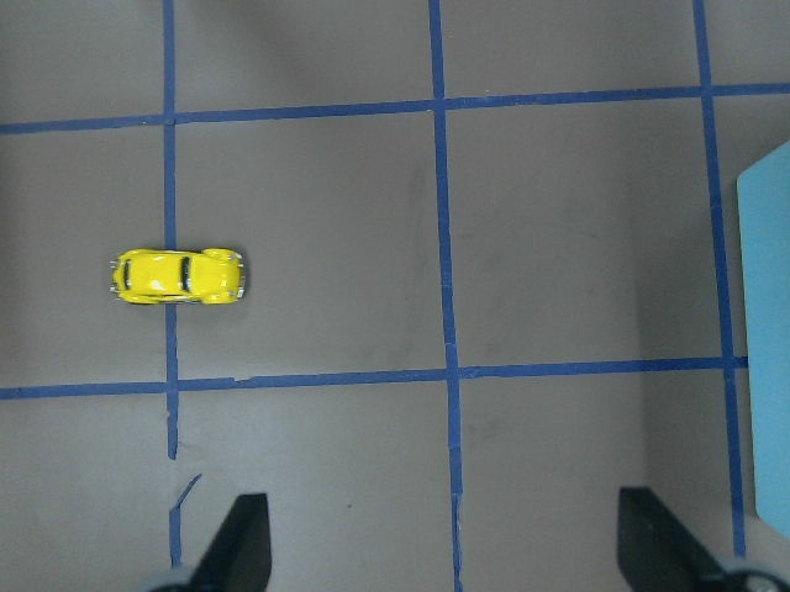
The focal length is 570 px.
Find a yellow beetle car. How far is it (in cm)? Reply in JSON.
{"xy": [149, 276], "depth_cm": 47.8}
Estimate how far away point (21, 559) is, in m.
0.502
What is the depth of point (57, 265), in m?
0.514
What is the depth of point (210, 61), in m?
0.518
